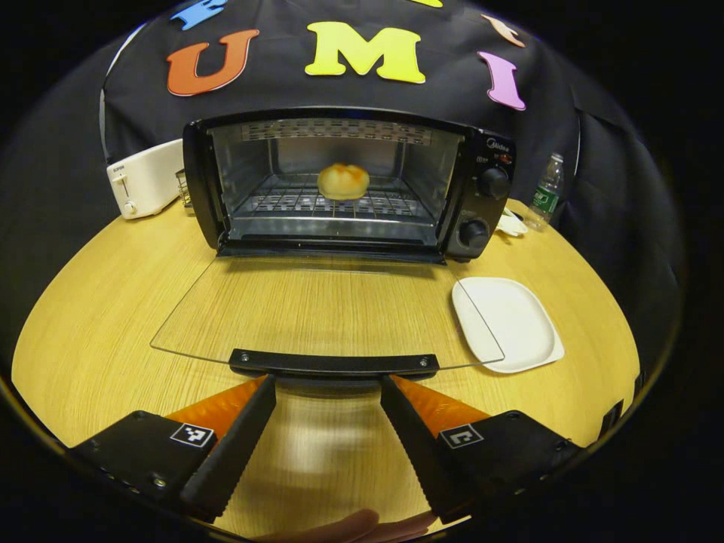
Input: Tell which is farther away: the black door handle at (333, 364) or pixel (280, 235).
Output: pixel (280, 235)
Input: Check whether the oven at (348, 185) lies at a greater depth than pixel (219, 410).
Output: yes
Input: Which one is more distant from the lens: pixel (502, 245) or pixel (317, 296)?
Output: pixel (502, 245)
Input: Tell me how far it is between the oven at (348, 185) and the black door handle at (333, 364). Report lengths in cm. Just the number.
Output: 23.3
